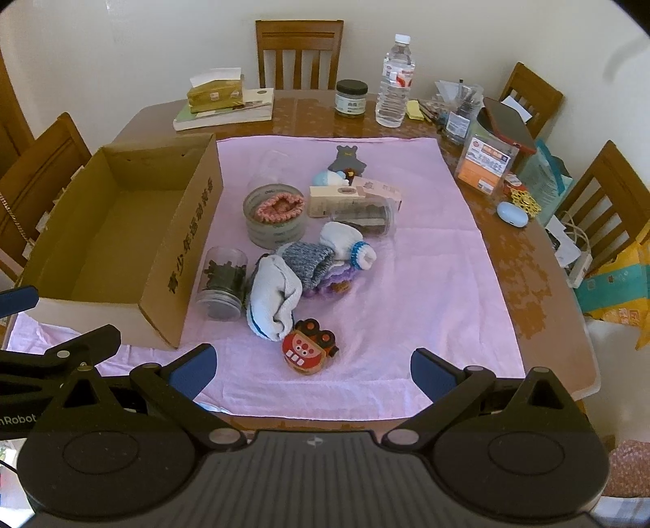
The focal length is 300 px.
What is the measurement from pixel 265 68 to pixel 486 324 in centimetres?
140.5

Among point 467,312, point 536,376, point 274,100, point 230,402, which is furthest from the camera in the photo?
point 274,100

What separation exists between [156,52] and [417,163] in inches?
56.11

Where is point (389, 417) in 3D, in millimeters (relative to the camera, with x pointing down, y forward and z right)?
(145, 288, 79)

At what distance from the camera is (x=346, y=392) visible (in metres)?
0.305

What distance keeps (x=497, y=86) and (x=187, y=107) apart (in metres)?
1.512

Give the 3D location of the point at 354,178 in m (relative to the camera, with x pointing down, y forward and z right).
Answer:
(-0.159, 0.460, 0.063)

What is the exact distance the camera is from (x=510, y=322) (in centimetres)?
35.1

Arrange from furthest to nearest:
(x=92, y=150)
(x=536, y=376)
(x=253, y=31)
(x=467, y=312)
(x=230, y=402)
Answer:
(x=92, y=150)
(x=253, y=31)
(x=467, y=312)
(x=230, y=402)
(x=536, y=376)

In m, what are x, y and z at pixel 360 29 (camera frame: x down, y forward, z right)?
(-1.130, 1.013, 0.207)

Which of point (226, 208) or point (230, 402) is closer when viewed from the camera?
point (230, 402)

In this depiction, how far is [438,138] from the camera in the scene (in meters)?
0.605

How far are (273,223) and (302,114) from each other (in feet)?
1.358

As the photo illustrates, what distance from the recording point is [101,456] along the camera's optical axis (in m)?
0.041

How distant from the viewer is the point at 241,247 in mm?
413

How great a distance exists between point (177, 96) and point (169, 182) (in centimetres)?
123.6

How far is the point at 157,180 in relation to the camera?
1.501 feet

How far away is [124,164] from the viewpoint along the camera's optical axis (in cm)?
42.0

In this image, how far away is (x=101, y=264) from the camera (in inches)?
15.14

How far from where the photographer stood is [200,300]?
0.309 m

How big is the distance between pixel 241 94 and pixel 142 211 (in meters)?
0.368

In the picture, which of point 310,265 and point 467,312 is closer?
point 310,265

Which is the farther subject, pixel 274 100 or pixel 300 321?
pixel 274 100
